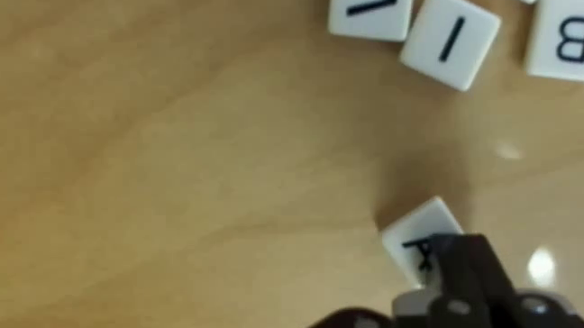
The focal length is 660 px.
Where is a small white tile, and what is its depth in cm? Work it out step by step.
Location: (457, 25)
Edges: (431, 76), (467, 1)
Size in the image = sqrt((467 - 431)^2 + (76 - 1)^2) = 83 px
True size ≈ 1.9 cm
Distance = focal length * true size / size in the image = 660 * 1.9 / 83 = 15.1 cm
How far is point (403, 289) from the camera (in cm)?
17.8
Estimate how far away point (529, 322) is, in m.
0.123
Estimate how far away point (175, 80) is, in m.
0.156
